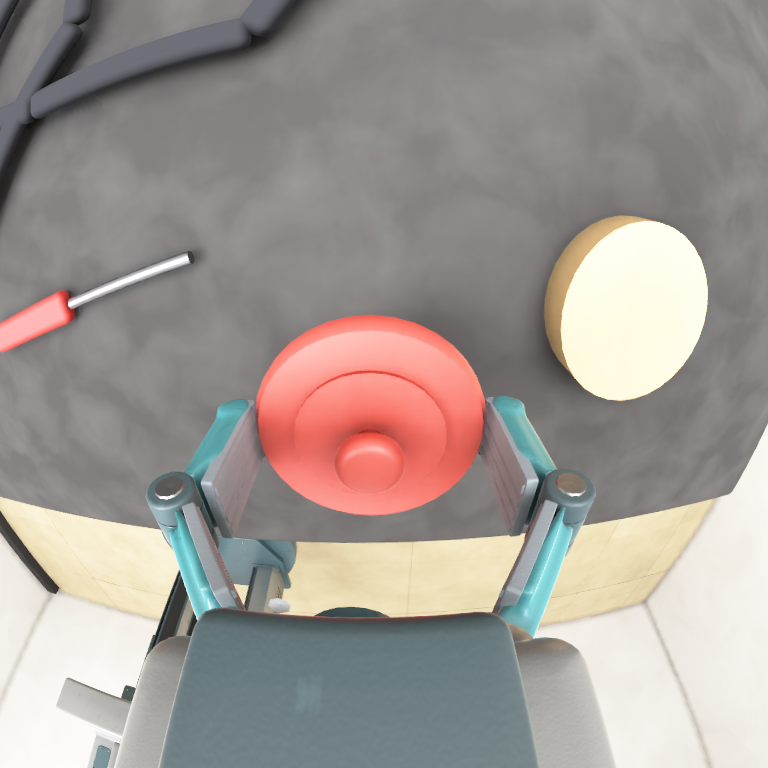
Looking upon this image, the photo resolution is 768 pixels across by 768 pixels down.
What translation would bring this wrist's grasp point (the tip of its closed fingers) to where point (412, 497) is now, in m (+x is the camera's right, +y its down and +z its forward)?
(0.016, 0.026, 0.012)

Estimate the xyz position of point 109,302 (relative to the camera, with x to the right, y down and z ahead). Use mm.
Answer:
(-157, -47, 183)

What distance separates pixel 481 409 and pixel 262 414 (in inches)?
2.89

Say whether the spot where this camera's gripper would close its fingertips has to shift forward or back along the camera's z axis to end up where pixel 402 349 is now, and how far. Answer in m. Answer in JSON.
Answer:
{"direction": "back", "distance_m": 0.018}

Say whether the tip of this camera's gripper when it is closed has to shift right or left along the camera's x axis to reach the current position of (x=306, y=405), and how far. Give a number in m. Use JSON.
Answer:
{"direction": "left", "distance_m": 0.020}

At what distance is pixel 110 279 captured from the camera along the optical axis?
17.7cm

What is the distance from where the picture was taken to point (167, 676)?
39 millimetres

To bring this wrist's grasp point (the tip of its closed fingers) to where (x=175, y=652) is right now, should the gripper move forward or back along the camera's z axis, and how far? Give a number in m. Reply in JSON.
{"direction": "back", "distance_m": 0.092}

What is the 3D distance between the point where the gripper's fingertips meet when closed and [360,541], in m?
0.173

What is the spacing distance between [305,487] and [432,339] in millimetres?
74

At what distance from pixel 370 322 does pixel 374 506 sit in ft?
0.245

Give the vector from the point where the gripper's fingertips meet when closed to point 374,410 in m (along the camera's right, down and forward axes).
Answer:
(0.002, -0.010, -0.010)

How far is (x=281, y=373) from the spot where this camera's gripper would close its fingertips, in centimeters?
3.8

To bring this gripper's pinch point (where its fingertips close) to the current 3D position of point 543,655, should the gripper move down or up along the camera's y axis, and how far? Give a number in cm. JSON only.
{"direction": "down", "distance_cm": 2.1}

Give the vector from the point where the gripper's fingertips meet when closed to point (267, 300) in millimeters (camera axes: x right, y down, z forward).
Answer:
(-54, -60, 53)

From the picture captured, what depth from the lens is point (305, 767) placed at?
19 millimetres

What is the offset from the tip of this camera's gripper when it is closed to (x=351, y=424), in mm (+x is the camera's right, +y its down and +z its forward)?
(-6, -5, -7)

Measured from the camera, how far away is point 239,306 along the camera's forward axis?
0.619ft

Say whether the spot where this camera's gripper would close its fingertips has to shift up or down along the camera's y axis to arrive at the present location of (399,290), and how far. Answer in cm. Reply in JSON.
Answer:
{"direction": "up", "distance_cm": 6.4}

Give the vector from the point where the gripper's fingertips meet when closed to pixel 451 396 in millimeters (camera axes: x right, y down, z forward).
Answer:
(27, -14, -10)
